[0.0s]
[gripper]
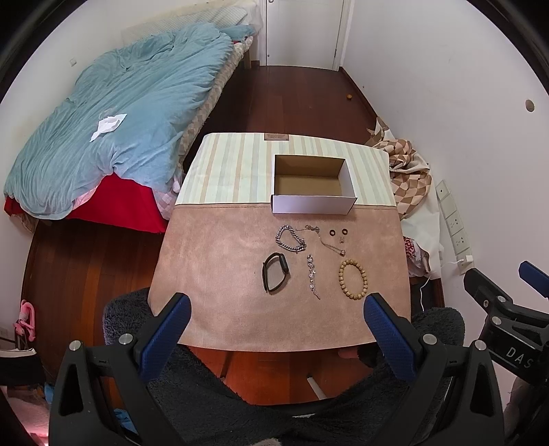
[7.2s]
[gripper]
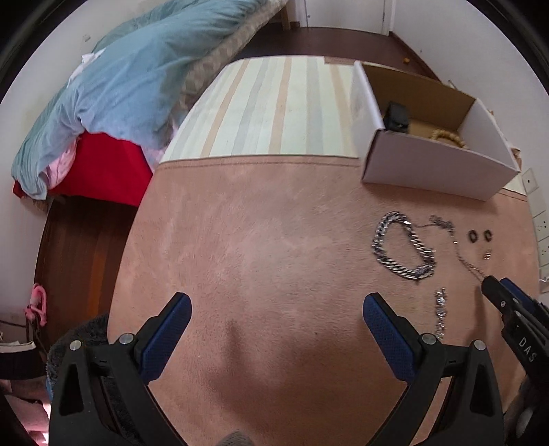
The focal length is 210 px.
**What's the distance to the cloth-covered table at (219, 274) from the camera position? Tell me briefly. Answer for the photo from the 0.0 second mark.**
I'd say 40.9 cm.

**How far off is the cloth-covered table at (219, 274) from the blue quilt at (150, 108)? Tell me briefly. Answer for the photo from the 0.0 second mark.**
Around 50.8 cm, point to point.

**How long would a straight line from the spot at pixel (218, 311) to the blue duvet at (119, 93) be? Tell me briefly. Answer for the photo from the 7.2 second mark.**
~34.2 cm

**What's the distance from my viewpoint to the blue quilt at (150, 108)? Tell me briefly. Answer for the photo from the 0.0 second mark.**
Approximately 44.9 cm.

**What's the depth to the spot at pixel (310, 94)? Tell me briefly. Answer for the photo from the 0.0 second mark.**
It's roughly 155.5 cm from the lens.

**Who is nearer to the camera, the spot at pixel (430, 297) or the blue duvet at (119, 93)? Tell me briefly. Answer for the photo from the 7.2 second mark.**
The spot at pixel (430, 297) is closer.

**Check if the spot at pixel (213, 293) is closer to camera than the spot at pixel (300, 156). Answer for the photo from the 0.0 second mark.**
yep

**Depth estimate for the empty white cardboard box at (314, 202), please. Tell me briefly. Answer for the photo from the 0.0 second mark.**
It's about 43.4 cm away.

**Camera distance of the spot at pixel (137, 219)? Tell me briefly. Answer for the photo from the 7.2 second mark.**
The spot at pixel (137, 219) sits about 20.9 cm away.

